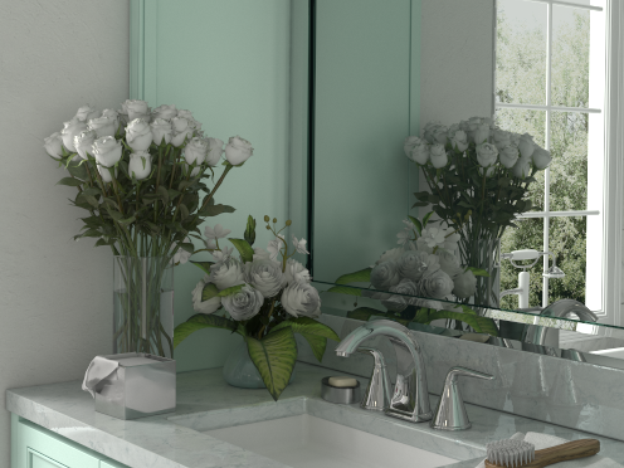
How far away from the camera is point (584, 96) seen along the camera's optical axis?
2.11 m

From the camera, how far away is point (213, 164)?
8.34 ft

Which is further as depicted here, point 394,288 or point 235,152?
point 394,288

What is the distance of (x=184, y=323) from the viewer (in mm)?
2576

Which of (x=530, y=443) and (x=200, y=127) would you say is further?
(x=200, y=127)

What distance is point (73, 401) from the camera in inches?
95.5

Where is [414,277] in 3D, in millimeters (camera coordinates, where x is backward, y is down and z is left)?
(-2528, 98, -233)

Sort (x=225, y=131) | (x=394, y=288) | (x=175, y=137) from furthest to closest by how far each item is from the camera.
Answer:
1. (x=225, y=131)
2. (x=394, y=288)
3. (x=175, y=137)

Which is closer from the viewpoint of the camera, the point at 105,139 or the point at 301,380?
the point at 105,139

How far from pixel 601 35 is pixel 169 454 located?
110cm

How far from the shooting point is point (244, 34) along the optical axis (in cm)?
279

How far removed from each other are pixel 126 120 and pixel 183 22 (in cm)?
37

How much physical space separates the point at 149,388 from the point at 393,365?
0.59 metres

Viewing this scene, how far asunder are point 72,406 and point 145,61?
810mm

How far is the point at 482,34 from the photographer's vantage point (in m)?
2.32

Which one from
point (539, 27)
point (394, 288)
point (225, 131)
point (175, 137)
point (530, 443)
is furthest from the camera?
point (225, 131)

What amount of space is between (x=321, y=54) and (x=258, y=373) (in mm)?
813

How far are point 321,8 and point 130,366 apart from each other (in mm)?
1052

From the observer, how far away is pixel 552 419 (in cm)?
218

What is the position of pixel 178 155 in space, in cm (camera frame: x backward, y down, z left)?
(-262, -18, 31)

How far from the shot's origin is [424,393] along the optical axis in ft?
7.33

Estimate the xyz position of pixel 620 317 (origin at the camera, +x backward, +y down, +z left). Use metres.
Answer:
(-2.06, 0.16, -0.58)

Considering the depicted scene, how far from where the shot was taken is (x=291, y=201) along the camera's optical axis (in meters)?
2.89
